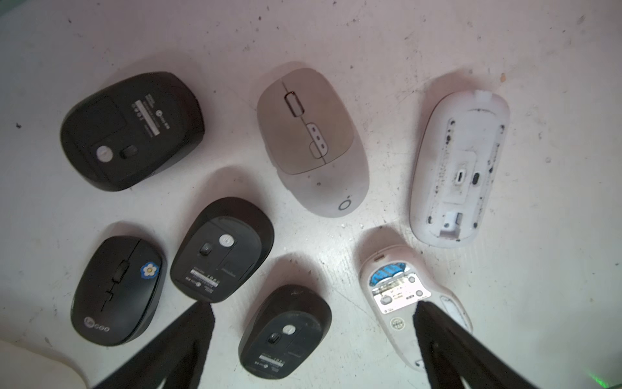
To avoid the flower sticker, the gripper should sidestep right.
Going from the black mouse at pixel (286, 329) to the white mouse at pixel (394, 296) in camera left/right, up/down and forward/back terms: 8.8 centimetres to the right, 2.5 centimetres up and 0.0 centimetres forward.
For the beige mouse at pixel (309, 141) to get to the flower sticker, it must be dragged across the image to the left.
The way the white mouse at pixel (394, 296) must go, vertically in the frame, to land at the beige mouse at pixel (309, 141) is up.
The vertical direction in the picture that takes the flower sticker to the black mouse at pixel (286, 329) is down.
